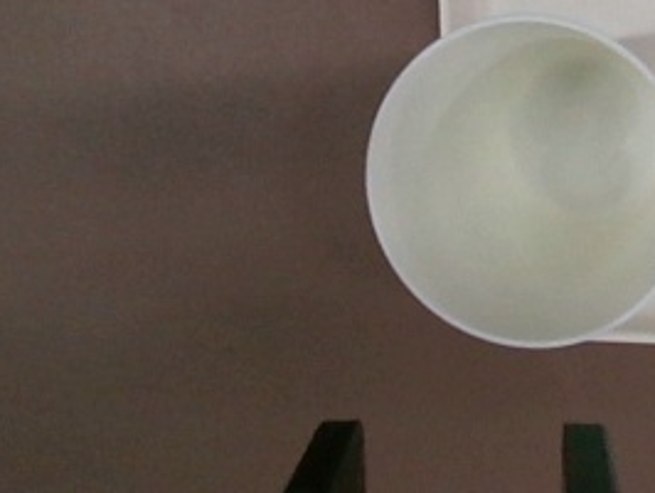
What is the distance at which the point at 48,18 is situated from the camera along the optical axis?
1.182 ft

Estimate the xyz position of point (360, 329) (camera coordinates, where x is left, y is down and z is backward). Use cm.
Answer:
(-1.3, 2.8, -33.6)

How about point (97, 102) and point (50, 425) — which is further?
point (50, 425)

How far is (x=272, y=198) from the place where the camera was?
339 millimetres

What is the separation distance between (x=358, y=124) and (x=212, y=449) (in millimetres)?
136

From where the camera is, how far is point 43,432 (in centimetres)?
40.5

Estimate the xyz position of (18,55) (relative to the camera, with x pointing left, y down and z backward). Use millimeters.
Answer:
(110, -71, -369)

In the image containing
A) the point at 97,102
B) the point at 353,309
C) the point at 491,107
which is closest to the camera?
the point at 491,107

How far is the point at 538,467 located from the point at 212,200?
145 millimetres

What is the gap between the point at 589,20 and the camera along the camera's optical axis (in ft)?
0.906

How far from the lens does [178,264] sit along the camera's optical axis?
14.21 inches

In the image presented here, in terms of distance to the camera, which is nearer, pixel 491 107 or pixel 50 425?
pixel 491 107

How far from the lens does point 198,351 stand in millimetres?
366

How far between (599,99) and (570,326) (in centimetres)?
9.1

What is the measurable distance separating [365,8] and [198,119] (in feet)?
0.242

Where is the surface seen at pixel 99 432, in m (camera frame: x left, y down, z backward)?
(0.083, 0.069, -0.393)

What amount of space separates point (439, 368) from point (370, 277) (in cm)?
3.9

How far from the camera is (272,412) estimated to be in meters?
0.359

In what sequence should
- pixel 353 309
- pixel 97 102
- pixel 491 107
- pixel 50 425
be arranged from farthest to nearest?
pixel 50 425, pixel 97 102, pixel 353 309, pixel 491 107

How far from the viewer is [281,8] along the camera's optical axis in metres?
0.321

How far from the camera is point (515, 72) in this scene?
28.7cm

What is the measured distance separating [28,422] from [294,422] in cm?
11.5
